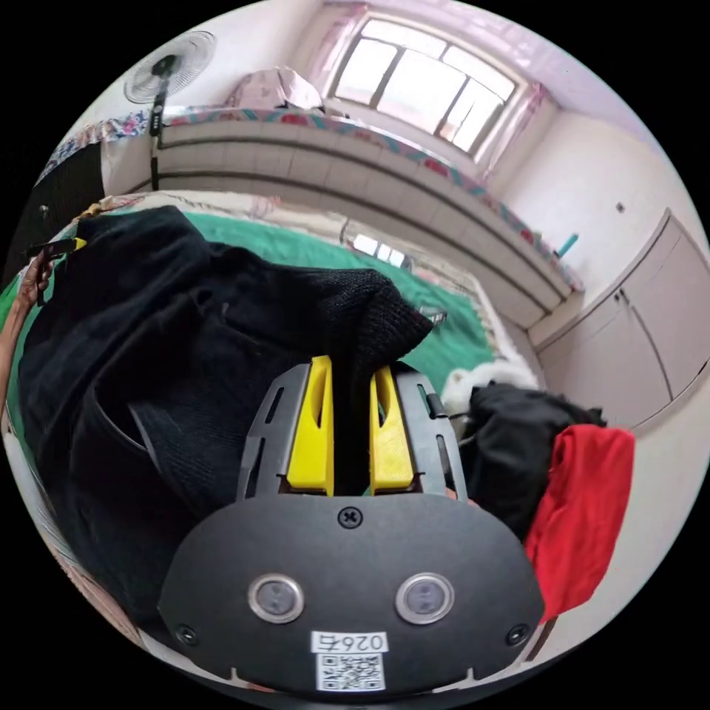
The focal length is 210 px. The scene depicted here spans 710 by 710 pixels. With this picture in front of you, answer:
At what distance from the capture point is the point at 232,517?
0.041m

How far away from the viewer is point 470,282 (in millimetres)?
640

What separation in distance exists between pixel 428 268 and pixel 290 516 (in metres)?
0.654

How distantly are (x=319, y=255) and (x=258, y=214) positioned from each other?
0.885 ft

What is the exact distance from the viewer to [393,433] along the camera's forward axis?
0.073 metres

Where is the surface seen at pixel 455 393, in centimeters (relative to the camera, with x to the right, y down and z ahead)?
(14.9, 4.9, 29.1)

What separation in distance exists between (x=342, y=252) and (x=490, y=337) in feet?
1.440

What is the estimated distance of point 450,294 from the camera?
500 millimetres

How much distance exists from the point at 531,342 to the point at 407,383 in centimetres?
216.0

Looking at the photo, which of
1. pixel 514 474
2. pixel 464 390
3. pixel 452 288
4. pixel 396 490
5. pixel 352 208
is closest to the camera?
pixel 396 490

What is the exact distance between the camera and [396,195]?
0.901 m

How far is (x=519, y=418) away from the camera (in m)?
0.180

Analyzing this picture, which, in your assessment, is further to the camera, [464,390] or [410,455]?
[464,390]

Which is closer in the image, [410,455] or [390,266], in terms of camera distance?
[410,455]

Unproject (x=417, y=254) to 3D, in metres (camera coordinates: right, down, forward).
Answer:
(0.190, -0.332, 0.590)

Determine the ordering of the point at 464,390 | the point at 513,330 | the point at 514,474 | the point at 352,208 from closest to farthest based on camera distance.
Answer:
the point at 514,474
the point at 464,390
the point at 352,208
the point at 513,330

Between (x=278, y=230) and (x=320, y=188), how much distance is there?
790mm

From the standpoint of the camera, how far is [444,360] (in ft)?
1.259

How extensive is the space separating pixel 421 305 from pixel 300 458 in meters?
0.432

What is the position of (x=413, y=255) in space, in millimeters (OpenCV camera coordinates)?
(170, -318, 573)

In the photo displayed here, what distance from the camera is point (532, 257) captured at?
1.020 m

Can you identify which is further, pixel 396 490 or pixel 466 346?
pixel 466 346

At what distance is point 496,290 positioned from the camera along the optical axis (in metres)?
1.312
